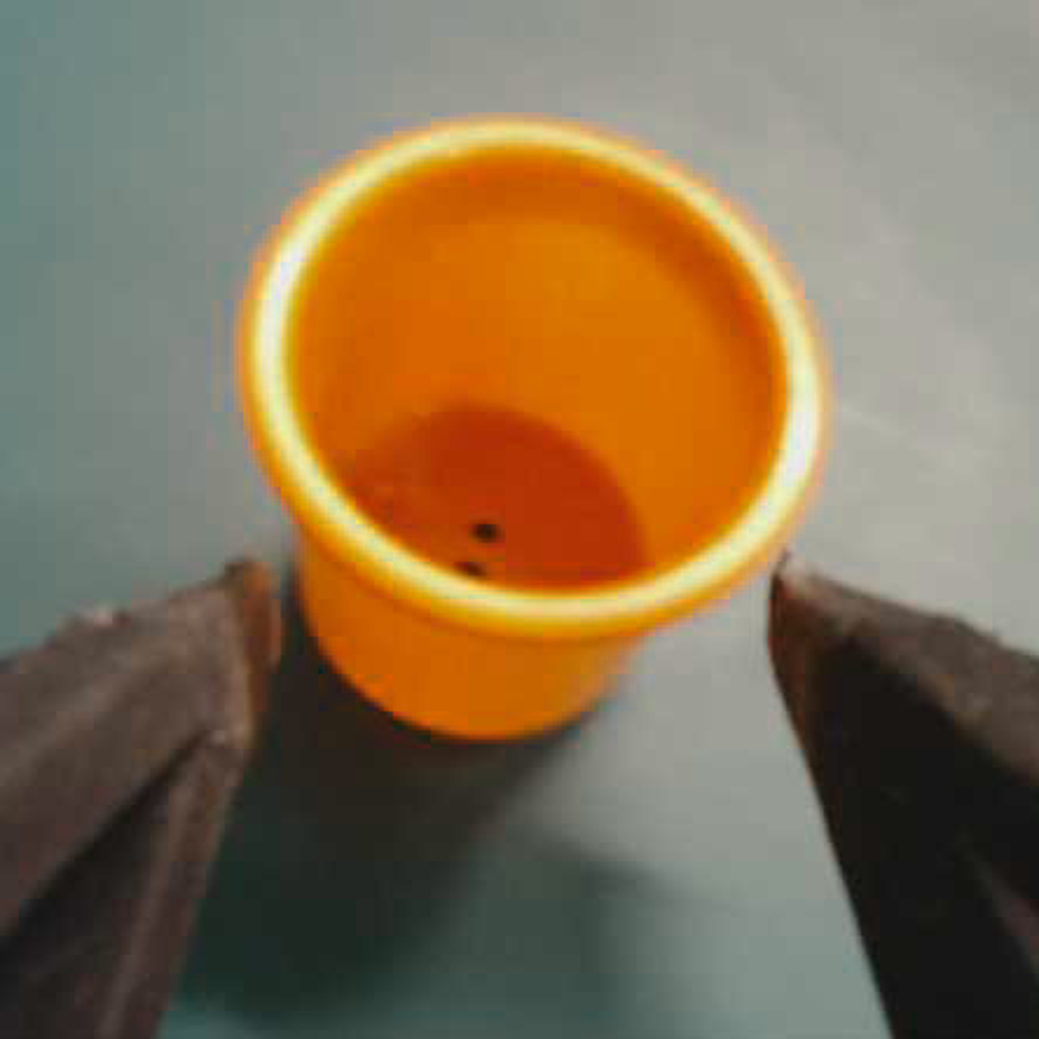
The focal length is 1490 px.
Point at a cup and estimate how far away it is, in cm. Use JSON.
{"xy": [534, 396], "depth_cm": 19.0}
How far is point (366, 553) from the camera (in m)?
0.137
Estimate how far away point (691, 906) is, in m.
0.188
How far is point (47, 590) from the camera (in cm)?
19.5
